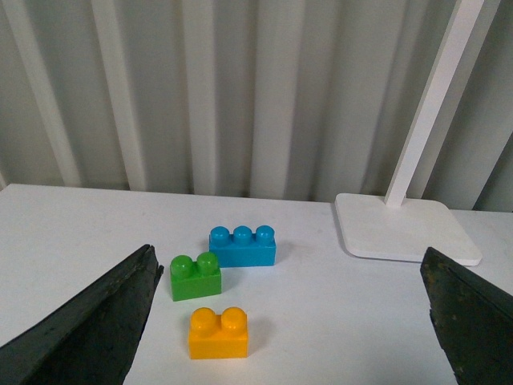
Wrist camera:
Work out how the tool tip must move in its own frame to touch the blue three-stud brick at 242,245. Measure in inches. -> 1.1 in left; 8.8 in down; 11.3 in forward
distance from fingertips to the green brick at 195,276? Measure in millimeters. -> approximately 329 mm
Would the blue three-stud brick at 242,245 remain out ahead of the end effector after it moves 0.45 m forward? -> nope
